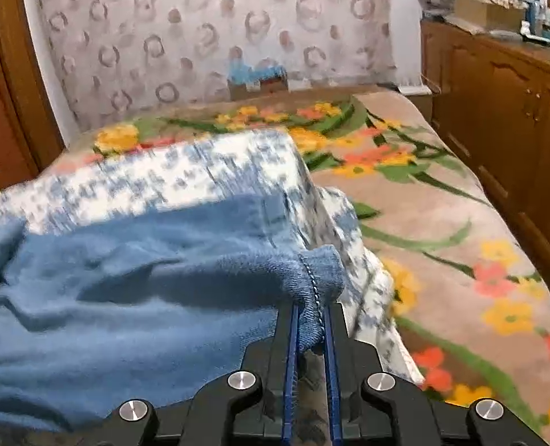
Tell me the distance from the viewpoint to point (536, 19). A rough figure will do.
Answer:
1098 mm
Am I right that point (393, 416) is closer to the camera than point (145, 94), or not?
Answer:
yes
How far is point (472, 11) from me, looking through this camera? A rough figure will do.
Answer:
1267 mm
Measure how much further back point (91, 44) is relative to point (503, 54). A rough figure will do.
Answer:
847 mm
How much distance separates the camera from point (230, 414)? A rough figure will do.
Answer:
71 mm
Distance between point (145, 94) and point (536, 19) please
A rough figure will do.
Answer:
2183 mm
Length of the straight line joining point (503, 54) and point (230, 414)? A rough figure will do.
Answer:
1437 mm
